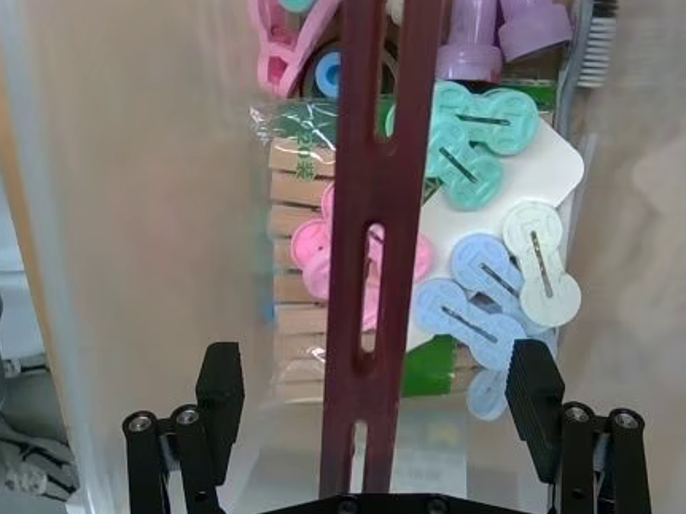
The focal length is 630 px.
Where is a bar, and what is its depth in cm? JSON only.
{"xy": [384, 153], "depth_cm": 11.8}
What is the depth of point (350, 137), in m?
0.117
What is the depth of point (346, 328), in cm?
13.5
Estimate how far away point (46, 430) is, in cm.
112.7
